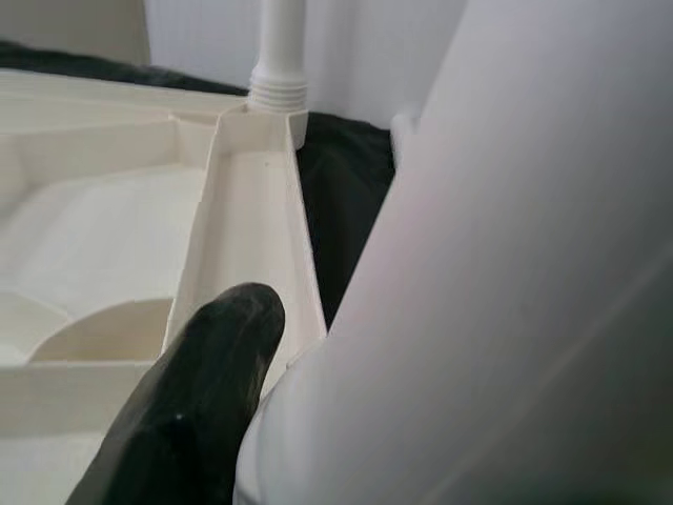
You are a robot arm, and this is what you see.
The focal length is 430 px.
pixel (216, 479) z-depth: 2.4 in
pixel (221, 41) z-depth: 18.3 in
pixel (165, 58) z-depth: 20.0 in
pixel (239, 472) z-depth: 2.6 in
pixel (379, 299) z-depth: 2.3 in
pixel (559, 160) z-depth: 1.8 in
